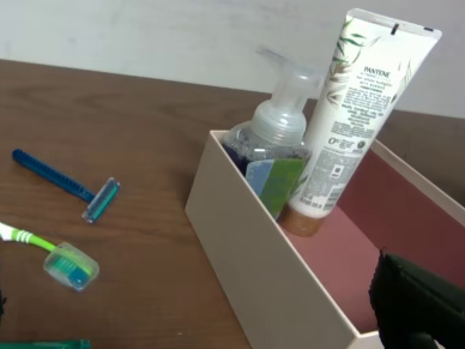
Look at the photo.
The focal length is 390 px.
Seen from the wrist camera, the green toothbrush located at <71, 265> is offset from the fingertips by 3.1 in left.
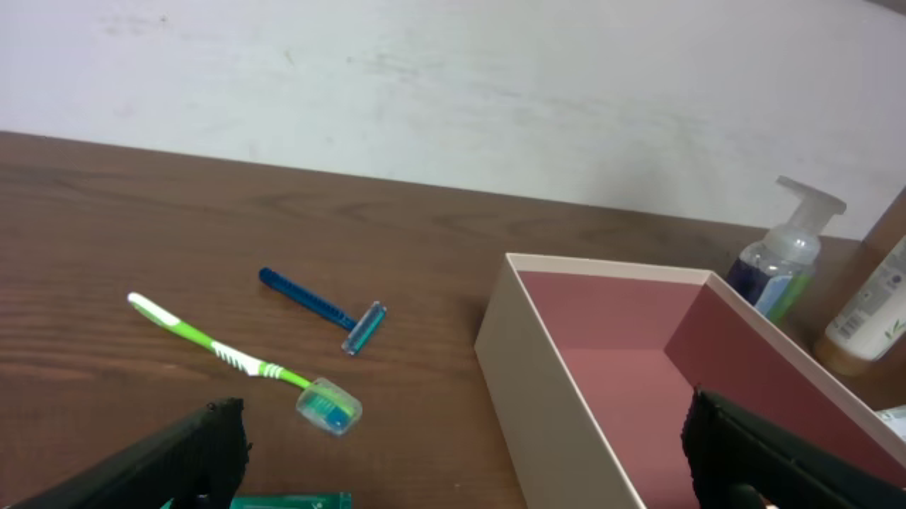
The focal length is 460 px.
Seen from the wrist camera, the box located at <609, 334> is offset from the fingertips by 5.4 in right.
